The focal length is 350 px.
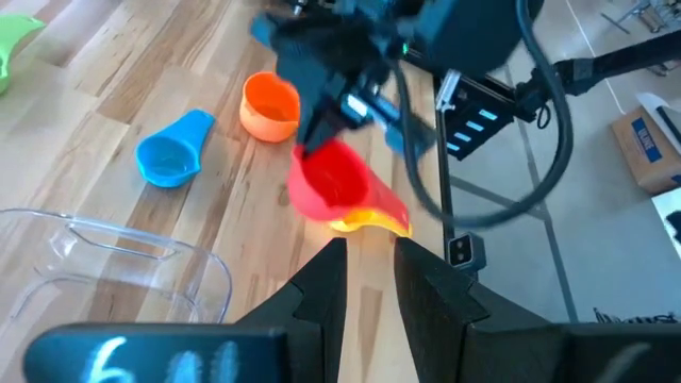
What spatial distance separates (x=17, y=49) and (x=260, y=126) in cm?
28.0

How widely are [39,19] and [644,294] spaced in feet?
10.416

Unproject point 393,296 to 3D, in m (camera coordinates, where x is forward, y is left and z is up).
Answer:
(0.445, -0.065, -0.131)

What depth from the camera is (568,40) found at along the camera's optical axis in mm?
3721

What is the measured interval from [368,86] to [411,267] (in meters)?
0.214

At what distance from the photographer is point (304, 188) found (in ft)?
1.047

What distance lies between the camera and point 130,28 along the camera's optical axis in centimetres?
46.8

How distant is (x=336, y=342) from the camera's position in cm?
7.7

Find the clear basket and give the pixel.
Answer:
(118, 267)

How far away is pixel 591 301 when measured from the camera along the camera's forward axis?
201.8 centimetres

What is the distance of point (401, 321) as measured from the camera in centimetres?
43.3

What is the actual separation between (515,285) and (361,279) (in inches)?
65.86

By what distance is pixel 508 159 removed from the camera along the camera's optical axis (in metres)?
2.363

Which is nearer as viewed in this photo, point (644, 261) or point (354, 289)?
point (354, 289)

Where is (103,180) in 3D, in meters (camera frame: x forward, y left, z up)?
(0.362, 0.254, 0.015)

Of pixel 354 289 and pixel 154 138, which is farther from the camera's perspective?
pixel 354 289

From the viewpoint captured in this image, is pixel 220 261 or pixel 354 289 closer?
pixel 220 261

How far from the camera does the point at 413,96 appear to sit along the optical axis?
0.678m
